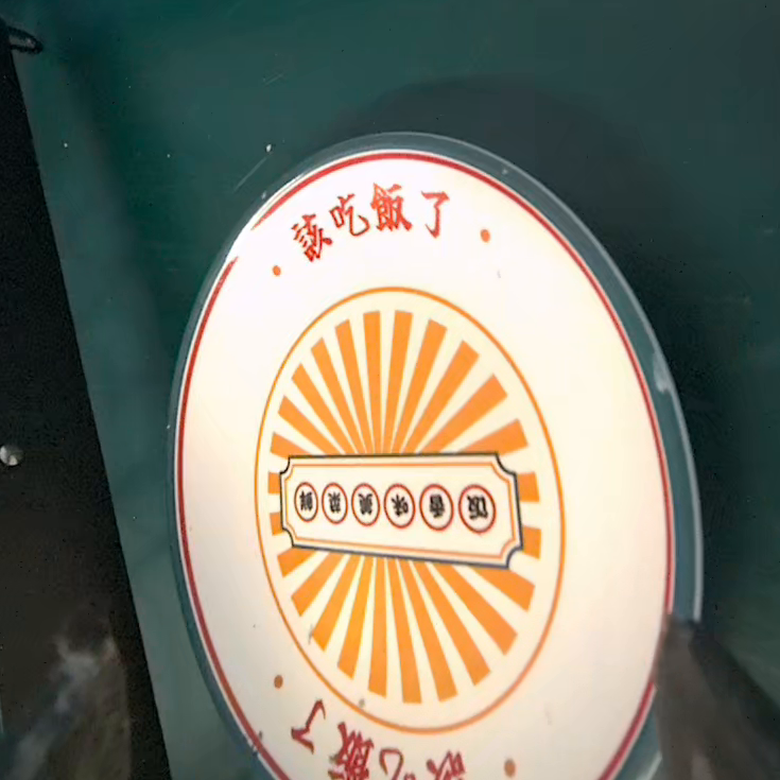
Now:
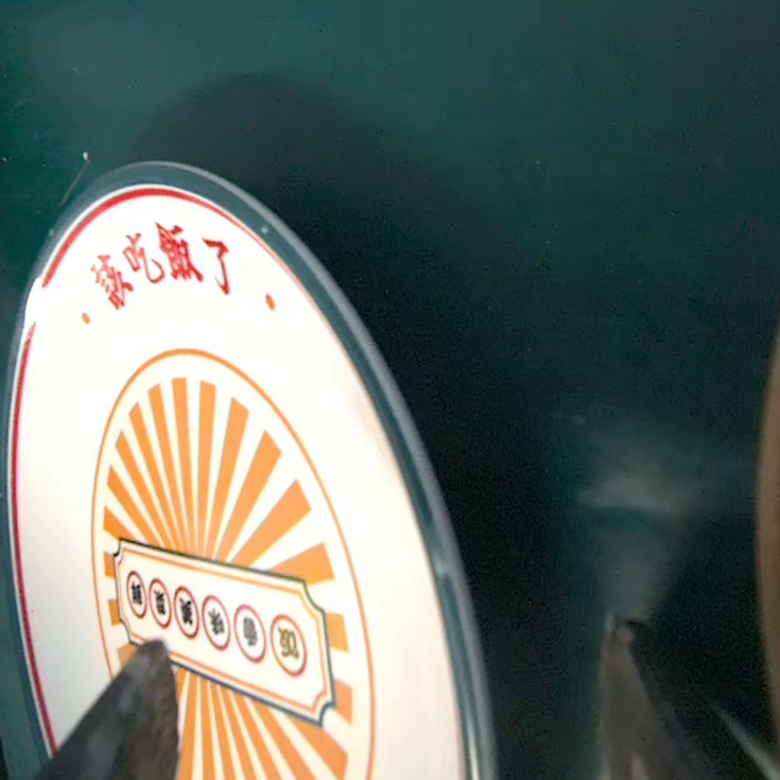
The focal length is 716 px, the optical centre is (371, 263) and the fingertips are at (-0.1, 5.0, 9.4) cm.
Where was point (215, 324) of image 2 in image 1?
[419, 263]
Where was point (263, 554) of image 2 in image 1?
[456, 438]
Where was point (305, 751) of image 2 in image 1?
[488, 593]
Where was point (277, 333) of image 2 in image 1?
[488, 261]
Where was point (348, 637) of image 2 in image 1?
[540, 489]
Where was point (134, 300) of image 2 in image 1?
[331, 252]
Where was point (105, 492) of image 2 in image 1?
[276, 420]
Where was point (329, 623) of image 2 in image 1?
[521, 482]
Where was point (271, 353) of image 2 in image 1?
[477, 279]
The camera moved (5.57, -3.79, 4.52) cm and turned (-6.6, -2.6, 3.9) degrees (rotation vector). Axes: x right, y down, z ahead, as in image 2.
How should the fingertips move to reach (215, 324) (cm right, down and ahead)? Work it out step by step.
Same point in image 1: (419, 263)
Lens distortion: small
With the camera's turn undone = (419, 263) rotated by (6.6, 2.6, -3.9) degrees = (449, 176)
Disparity in x = 449 - 215 = 234 px
Pixels from centre = 449 - 371 = 78 px
Depth = (focal length * move right - pixels from centre * move ahead) / disparity = (716 * 5.57 - 78 * 4.52) / 234 = (3988.12 - 352.56) / 234 = 3635.56 / 234 = 15.5 cm
Right of the camera = (x - centre x) * depth / focal length = (215 - 371) * 15.5 / 716 = -3.4 cm
Down from the camera = (y - centre y) * depth / focal length = (324 - 263) * 15.5 / 716 = 1.3 cm
Offset = (right, down, depth) - fingertips = (-3.4, 1.3, 15.5) - (-0.1, 5.0, 9.4) = (-3.3, -3.7, 6.1) cm
If I closed now, would that point be between the fingertips? no
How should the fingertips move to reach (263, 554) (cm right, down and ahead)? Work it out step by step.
Same point in image 1: (456, 438)
Lens distortion: small
With the camera's turn undone = (456, 438) rotated by (6.6, 2.6, -3.9) degrees = (496, 346)
Disparity in x = 496 - 263 = 233 px
Pixels from centre = 496 - 371 = 125 px
Depth = (focal length * move right - pixels from centre * move ahead) / disparity = (716 * 5.57 - 125 * 4.52) / 233 = (3988.12 - 565) / 233 = 3423.12 / 233 = 14.7 cm
Right of the camera: about -2.2 cm
Down from the camera: about 5.6 cm
Offset = (right, down, depth) - fingertips = (-2.2, 5.6, 14.7) - (-0.1, 5.0, 9.4) = (-2.1, 0.6, 5.3) cm
If I closed now, would that point be between the fingertips? no
